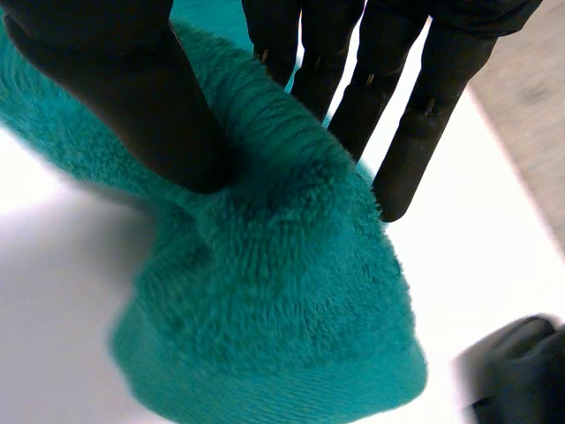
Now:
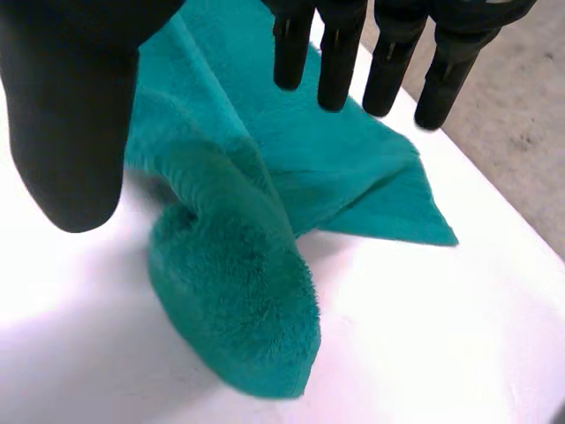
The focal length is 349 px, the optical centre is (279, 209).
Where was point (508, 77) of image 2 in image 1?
[538, 17]
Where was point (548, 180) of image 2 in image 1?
[549, 137]
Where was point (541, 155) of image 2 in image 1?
[549, 109]
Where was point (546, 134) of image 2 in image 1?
[561, 88]
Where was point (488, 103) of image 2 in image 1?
[510, 46]
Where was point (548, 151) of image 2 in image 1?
[557, 106]
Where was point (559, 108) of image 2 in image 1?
out of view
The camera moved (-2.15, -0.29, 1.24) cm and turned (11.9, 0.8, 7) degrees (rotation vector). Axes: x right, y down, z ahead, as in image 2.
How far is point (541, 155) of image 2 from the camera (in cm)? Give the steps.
Same point in image 1: (549, 109)
Lens distortion: small
Without the rotation = (549, 109) rotated by (-11.9, -0.8, -7) degrees = (520, 155)
Parallax in x = 520 - 541 = -21 px
Pixels from centre = 520 - 279 = 241 px
Depth = (focal length * move right - pixels from centre * move ahead) / parallax = (349 * (-2.15) - 241 * 1.24) / (-21) = (-750.35 - 298.84) / (-21) = -1049.19 / (-21) = 50.0 cm
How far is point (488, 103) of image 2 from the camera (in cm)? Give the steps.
Same point in image 1: (510, 46)
Lens distortion: small
Without the rotation = (510, 46) rotated by (-11.9, -0.8, -7) degrees = (470, 105)
Parallax in x = 470 - 488 = -18 px
Pixels from centre = 470 - 279 = 191 px
Depth = (focal length * move right - pixels from centre * move ahead) / parallax = (349 * (-2.15) - 191 * 1.24) / (-18) = (-750.35 - 236.84) / (-18) = -987.19 / (-18) = 54.8 cm
